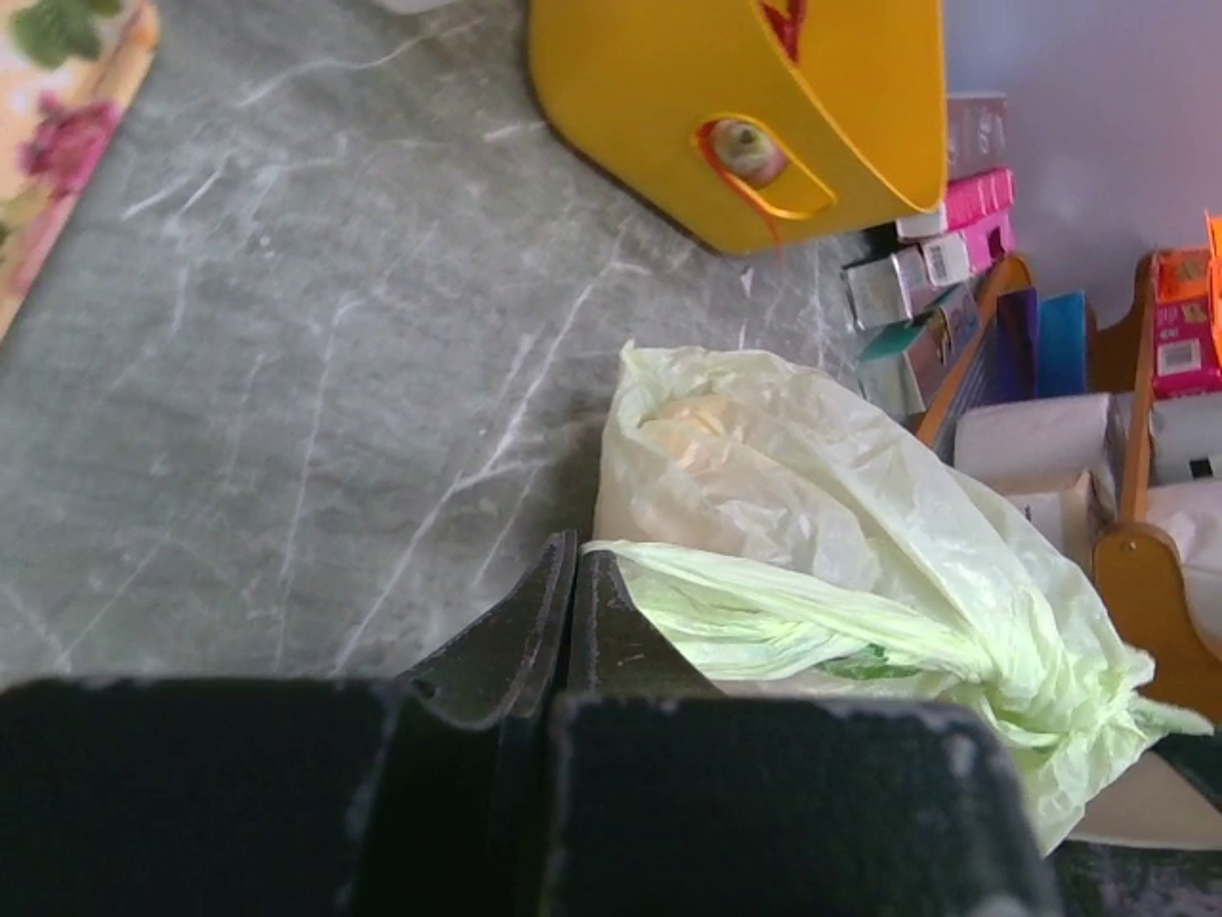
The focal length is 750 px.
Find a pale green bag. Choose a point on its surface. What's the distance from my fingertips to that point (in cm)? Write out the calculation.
Where the fingertips would meet: pixel (578, 552), depth: about 14.9 cm
Pale green bag: pixel (804, 549), depth: about 23.4 cm
Forward = object depth - fingertip depth = 23.4 - 14.9 = 8.5 cm
Right of the fingertips: about 6.7 cm
Down from the fingertips: about 0.9 cm
Straight-line distance = sqrt(forward^2 + right^2 + down^2) = sqrt(8.5^2 + 6.7^2 + 0.9^2) = 10.9 cm
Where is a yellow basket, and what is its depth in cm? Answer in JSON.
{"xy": [634, 75], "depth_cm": 29.7}
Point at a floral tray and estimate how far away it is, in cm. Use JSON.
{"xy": [73, 56], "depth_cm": 20.2}
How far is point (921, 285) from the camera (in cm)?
55.4
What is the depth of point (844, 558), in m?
0.237
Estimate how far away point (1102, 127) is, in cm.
64.2
